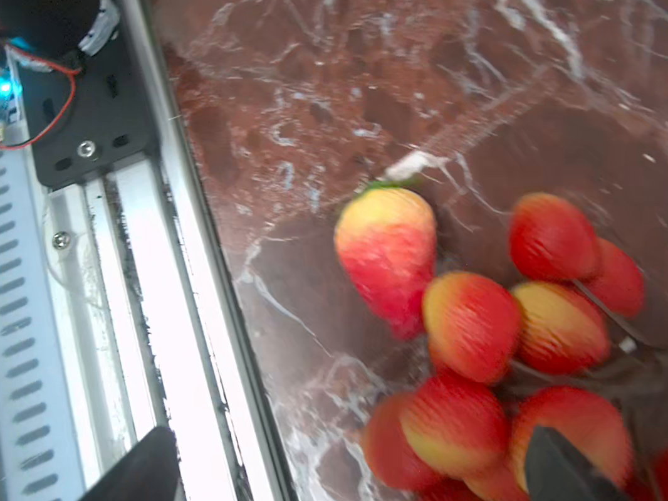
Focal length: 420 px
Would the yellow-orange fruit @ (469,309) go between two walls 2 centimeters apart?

no

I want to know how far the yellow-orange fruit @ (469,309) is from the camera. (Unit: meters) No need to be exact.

It's about 0.16 meters away.

